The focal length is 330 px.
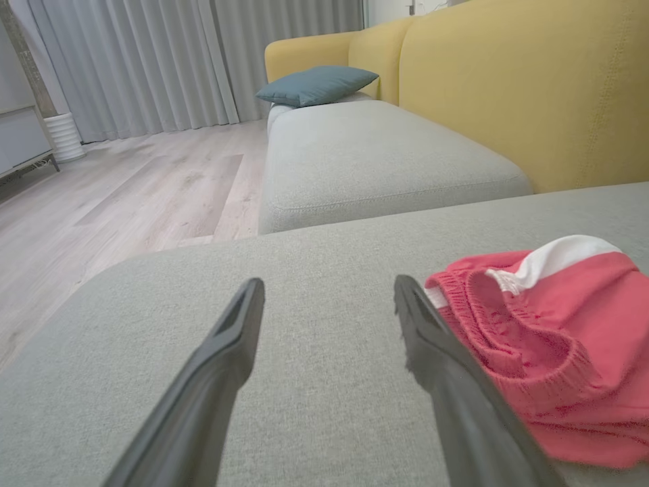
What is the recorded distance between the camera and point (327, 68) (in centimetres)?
177.7

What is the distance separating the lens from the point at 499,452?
0.05 m

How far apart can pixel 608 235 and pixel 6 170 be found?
2.97 m

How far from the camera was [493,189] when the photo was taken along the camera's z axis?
2.119ft

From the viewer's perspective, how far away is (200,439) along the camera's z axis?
59 millimetres

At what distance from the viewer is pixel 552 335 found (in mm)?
184

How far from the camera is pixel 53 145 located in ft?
8.47

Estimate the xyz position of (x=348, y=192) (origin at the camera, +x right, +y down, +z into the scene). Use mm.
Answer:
(47, -99, 642)

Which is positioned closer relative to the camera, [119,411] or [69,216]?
[119,411]

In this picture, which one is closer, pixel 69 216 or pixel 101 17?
pixel 69 216

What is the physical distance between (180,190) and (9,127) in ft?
4.66

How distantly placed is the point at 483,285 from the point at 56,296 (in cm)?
129.9

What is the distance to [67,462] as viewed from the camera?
20.7 cm

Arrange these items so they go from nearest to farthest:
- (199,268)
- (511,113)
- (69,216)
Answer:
(199,268) < (511,113) < (69,216)

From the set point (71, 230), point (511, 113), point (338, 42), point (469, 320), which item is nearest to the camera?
point (469, 320)

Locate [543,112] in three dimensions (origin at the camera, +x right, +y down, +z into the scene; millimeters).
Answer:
(442, -264, 657)

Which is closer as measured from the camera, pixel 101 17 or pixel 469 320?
pixel 469 320

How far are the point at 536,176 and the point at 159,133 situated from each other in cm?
373.0

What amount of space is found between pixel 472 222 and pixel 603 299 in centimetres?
20.5

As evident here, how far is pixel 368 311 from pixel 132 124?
403.7 centimetres

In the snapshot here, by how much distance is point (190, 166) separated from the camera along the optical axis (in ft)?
7.39

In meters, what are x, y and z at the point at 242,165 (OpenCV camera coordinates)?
(-0.523, -0.499, 2.132)

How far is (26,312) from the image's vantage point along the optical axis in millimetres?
1000
